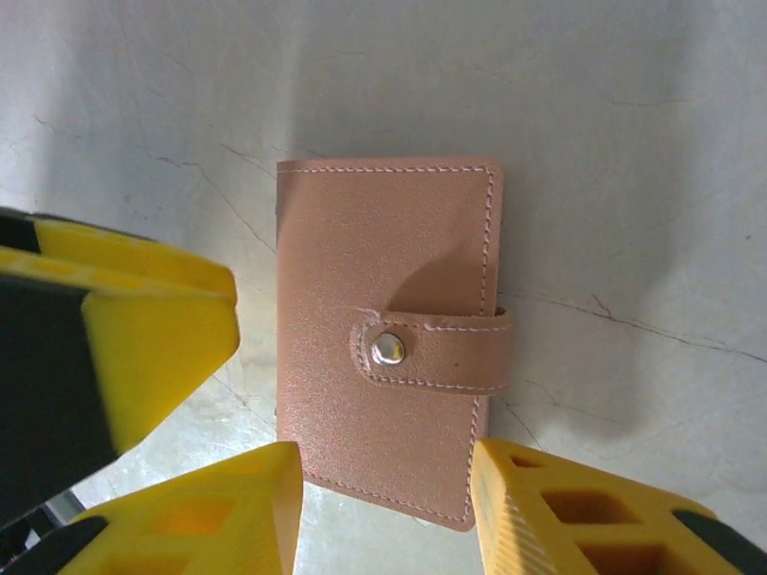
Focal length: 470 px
Measured across, the strap comes to 2cm.
The span of the strap along its longest direction is 5cm.
